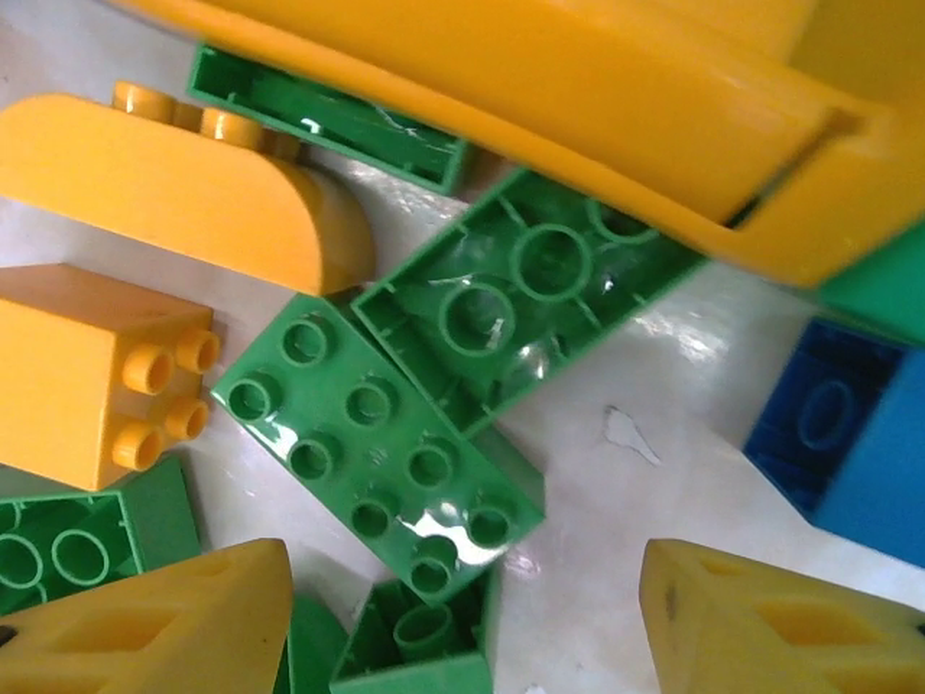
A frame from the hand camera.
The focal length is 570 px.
<question>A pointer held at the small orange-yellow studded plastic brick at (155, 169) should indicate the green brick at (525, 282). Which way in the image does it aim horizontally, right or left?
Options: right | left</question>
<answer>right</answer>
<question>Viewed from the camera, which direction does the green brick at (525, 282) move if it trades places with the orange-yellow block at (107, 357): left or right?
Options: left | right</question>
<answer>left</answer>
<question>If you counted objects on each side of the photo's vertical midline, which side's count, left or right, would include the orange-yellow block at (107, 357)?
Options: left | right</question>
<answer>left</answer>
<question>Suppose the image is mirrored so that its top and bottom trade places. Is the small orange-yellow studded plastic brick at (155, 169) then on the left or right side?
Options: left | right</question>
<answer>left</answer>
